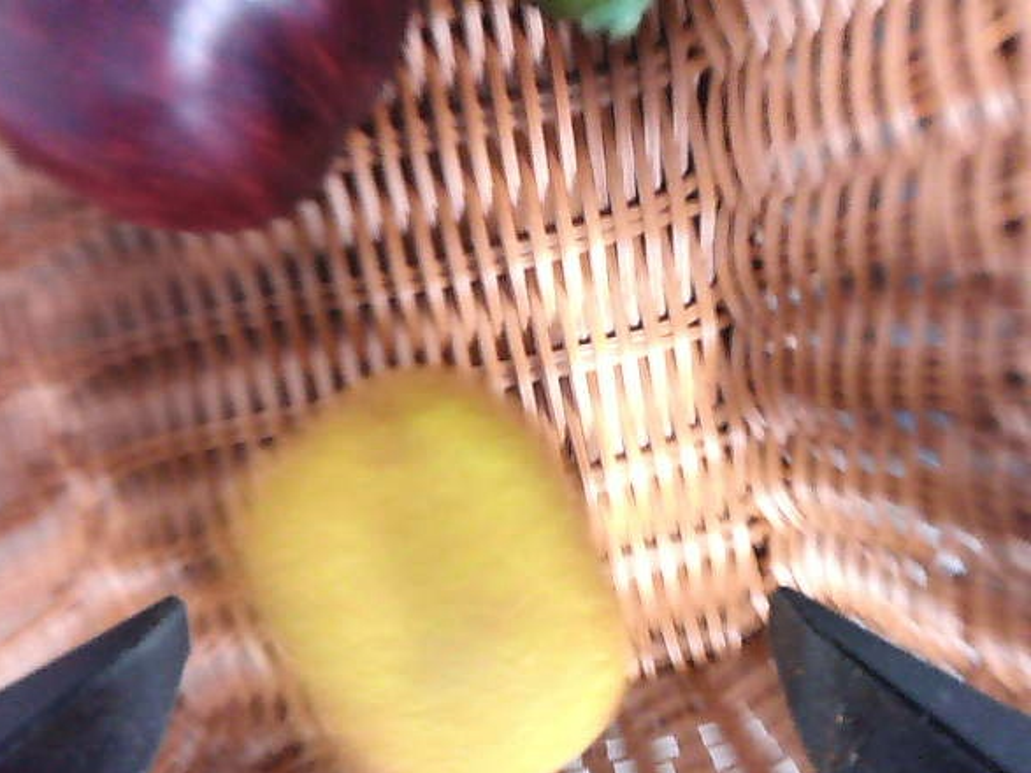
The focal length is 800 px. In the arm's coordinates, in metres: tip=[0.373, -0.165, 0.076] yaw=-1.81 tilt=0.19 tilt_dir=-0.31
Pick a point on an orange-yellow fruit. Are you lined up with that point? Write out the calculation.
Orange-yellow fruit: at (436, 589)
Going straight down, the gripper lands at: (488, 614)
Gap right in the picture ~ -0.008 m
Gap up in the picture ~ 0.006 m
Picture right, in the arm's axes = (cos(yaw), sin(yaw)) = (cos(-1.81), sin(-1.81)) = (-0.237, -0.972)
Picture up, in the arm's axes = (-sin(yaw), cos(yaw)) = (0.972, -0.237)
Move = gap right * picture right + gap up * picture up = -0.008 * (-0.237, -0.972) + 0.006 * (0.972, -0.237) = (0.008, 0.006) m
Target = tip + move = (0.373, -0.165) + (0.008, 0.006) = (0.381, -0.159) m
Length of the move = sqrt(0.008**2 + 0.006**2) = 0.010 m
Lined up (within 0.02 m)? 0.010 < 0.02, so yes
